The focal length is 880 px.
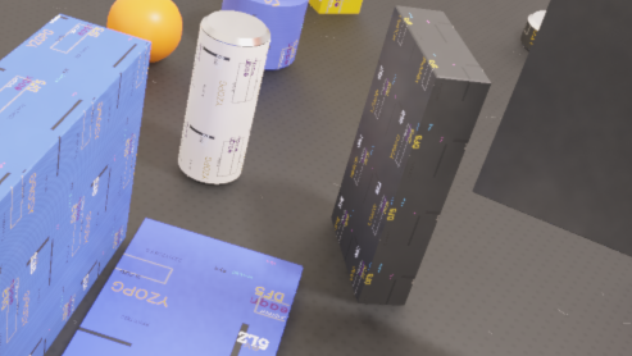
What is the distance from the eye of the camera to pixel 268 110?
2.720 ft

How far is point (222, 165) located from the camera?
0.697 metres

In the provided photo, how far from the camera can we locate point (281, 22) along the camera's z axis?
0.857 metres

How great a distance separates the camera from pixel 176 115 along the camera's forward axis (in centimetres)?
78.5

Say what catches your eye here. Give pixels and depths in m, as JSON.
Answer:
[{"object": "jar", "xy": [271, 0], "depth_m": 0.843}, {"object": "box", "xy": [405, 153], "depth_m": 0.568}]

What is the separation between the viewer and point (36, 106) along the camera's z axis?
45.7cm

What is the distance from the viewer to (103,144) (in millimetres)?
513

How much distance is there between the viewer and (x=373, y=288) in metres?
0.628

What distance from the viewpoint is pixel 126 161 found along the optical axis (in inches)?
22.61
